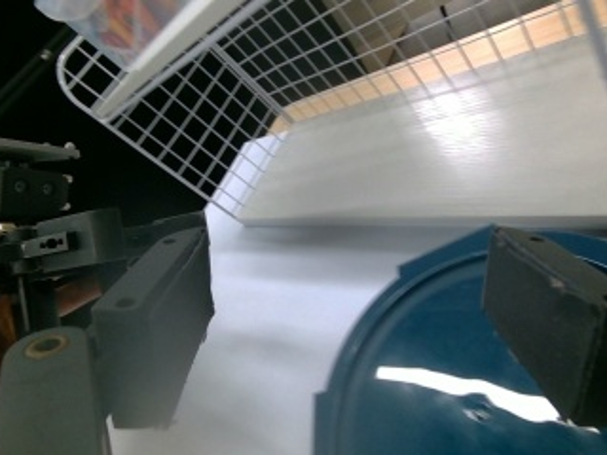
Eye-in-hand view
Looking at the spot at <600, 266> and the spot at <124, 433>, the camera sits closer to the spot at <600, 266>.
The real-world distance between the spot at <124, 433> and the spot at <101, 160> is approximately 41 in.
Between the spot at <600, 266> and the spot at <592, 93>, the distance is 6 in.
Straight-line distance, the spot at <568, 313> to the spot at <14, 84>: 56 in.
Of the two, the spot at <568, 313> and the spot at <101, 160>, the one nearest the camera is the spot at <568, 313>.
